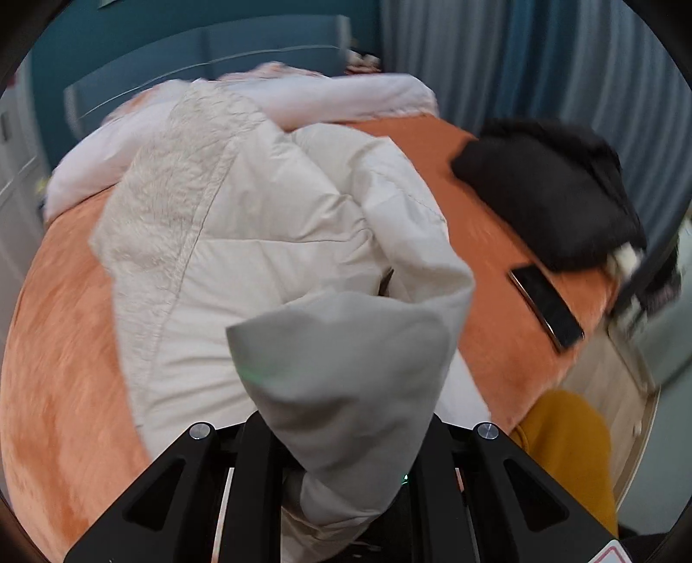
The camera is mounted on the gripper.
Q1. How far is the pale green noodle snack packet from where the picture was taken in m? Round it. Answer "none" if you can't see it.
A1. none

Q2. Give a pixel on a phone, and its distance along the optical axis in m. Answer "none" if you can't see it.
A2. (546, 305), 0.35 m

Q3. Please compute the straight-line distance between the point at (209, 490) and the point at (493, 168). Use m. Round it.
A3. It's about 0.66 m.

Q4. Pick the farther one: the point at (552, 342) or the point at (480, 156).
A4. the point at (480, 156)

